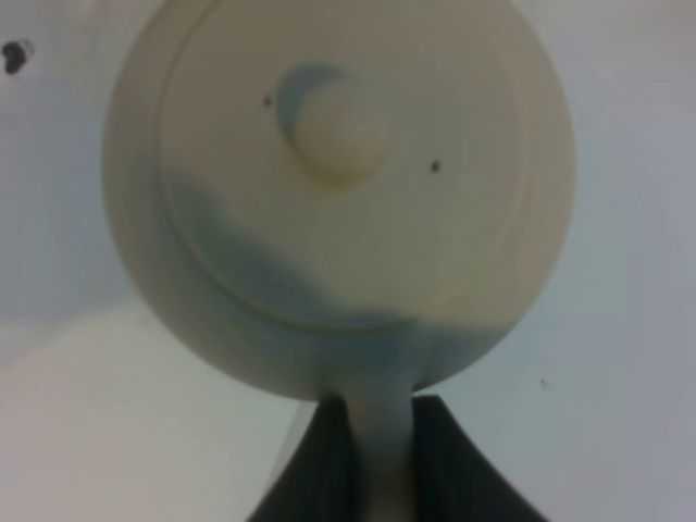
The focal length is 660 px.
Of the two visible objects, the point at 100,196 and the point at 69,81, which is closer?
the point at 69,81

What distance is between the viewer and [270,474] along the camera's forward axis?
41.3 centimetres

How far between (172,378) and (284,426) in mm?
124

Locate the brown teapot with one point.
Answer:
(336, 185)

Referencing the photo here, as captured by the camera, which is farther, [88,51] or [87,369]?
[87,369]

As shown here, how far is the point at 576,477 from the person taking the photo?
0.360m

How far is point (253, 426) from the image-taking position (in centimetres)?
36.4

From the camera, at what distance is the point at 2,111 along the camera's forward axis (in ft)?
0.570

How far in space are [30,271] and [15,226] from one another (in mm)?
17

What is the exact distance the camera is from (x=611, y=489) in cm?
36.5

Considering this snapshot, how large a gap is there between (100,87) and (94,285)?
0.225ft

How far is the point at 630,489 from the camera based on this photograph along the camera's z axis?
36.6 centimetres

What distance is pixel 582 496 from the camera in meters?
0.366

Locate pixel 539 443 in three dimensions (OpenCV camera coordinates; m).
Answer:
(0.100, 0.096, 0.353)

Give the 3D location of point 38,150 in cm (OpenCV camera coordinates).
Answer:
(-8.7, -3.1, 18.7)

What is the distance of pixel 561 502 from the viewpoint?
36.8 centimetres

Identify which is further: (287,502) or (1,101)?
(1,101)

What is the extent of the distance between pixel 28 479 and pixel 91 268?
88 mm
